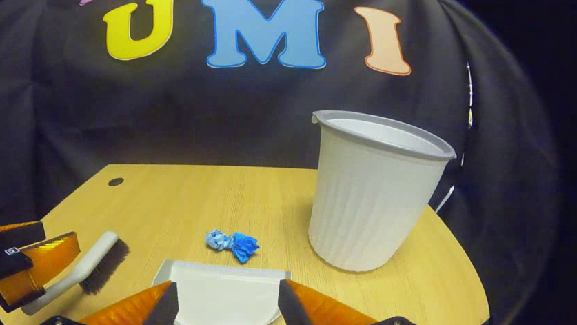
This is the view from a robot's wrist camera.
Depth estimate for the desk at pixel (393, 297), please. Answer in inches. Roughly 11.0 in from the viewpoint.
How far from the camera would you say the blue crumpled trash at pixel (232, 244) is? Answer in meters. Roughly 0.336 m from the viewpoint.
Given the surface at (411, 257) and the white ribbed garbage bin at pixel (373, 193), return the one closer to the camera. Closer: the white ribbed garbage bin at pixel (373, 193)
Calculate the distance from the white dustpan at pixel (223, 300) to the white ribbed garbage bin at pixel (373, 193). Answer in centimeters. I'd say 25.6 cm.
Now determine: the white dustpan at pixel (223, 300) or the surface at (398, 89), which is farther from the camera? Looks like the surface at (398, 89).
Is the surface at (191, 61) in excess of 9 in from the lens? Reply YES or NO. YES.
